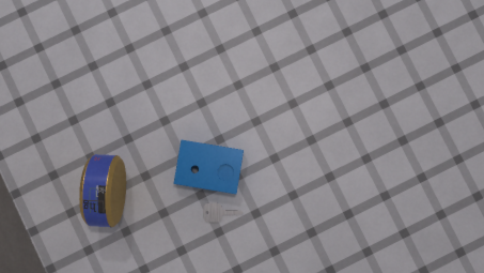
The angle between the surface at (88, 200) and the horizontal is 15°.
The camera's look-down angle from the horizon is 85°.
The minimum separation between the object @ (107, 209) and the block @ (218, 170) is 6.2 centimetres.
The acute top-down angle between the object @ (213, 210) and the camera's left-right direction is 0°.
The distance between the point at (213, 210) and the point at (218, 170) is 5.2 centimetres.
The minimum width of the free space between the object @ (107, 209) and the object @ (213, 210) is 9.9 centimetres.
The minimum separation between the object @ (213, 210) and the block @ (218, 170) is 1.6 centimetres.
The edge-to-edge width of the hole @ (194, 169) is 1.0 centimetres.
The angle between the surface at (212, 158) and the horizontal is 0°.
